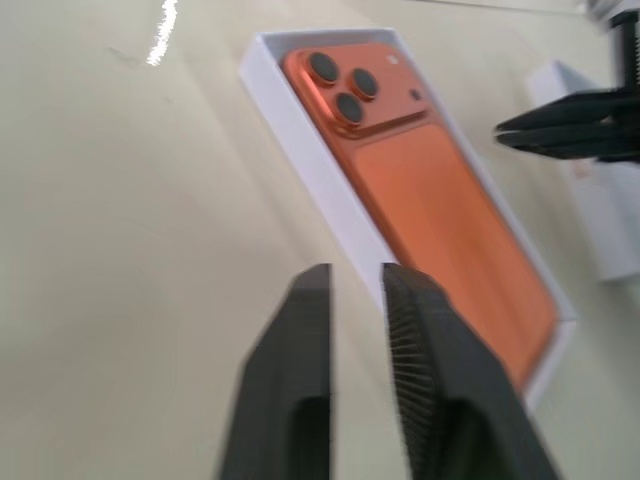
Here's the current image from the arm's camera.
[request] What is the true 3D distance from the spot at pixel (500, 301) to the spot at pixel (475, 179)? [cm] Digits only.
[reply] 7.0
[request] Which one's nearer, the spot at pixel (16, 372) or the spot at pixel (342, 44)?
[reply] spot at pixel (16, 372)
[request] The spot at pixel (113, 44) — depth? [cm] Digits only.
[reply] 15.0
